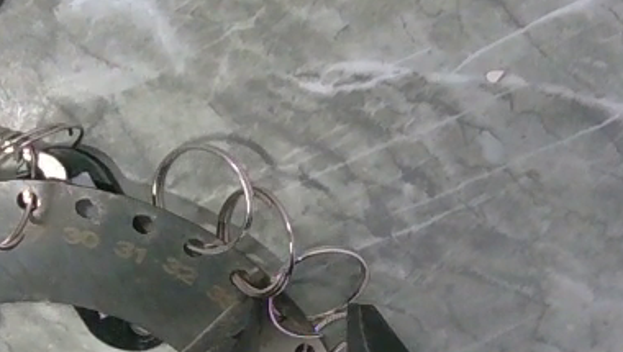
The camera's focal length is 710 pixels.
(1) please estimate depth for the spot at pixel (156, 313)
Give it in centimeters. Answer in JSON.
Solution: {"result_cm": 15.3}
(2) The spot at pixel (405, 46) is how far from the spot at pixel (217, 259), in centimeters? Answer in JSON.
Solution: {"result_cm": 5.8}
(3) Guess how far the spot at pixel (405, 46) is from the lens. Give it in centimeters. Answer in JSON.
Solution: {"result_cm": 14.3}
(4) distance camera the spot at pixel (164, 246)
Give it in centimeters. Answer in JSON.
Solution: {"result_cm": 14.8}
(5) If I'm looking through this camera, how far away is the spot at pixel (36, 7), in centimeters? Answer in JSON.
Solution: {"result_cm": 13.8}
